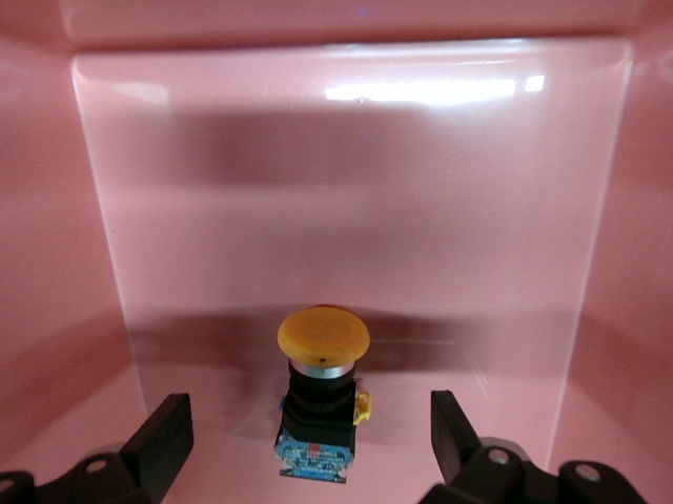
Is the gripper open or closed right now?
The gripper is open, with its two black fingers spread apart.
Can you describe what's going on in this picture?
A robot gripper with two black fingers is looking into a shiny pink bin. Inside is a single push-button switch with a round yellow-orange cap, a black body and a blue section at its base. Bright light reflects off the glossy pink surface.
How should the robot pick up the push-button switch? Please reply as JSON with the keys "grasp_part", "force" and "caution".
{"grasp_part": "the black body below the cap", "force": "gentle but firm", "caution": "avoid pressing the cap or pulling on the yellow tab"}
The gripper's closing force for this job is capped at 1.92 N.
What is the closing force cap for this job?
1.92 N
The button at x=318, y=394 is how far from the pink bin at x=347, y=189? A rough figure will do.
approx. 4in
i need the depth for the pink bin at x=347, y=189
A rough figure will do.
approx. 7in
